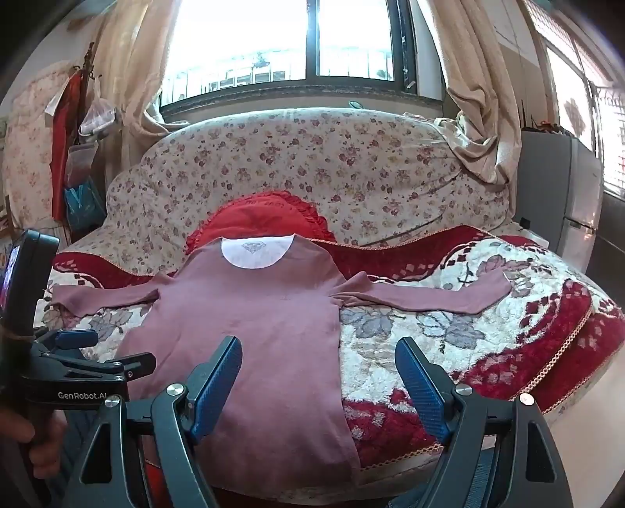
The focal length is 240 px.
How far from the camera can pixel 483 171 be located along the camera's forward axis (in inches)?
25.51

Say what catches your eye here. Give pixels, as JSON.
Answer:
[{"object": "grey cabinet", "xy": [555, 188]}]

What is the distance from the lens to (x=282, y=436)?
232 mm

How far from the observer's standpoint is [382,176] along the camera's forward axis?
71.3 cm

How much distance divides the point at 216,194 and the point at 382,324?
66.1cm

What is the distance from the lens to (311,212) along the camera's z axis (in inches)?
26.80

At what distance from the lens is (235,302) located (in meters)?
0.46

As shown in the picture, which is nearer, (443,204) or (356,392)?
(356,392)

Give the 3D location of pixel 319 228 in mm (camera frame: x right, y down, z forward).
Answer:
(13, -129, 639)

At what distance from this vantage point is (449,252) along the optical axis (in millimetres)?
603

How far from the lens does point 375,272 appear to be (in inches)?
24.18

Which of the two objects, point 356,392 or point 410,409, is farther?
point 356,392

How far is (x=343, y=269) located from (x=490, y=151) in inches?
28.57

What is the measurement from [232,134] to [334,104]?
0.51 metres

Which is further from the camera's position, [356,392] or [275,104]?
[275,104]

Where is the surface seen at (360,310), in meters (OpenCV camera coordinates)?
(0.086, 0.063, 0.440)

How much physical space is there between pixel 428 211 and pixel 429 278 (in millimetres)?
252

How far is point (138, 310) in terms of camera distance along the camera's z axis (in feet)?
1.36
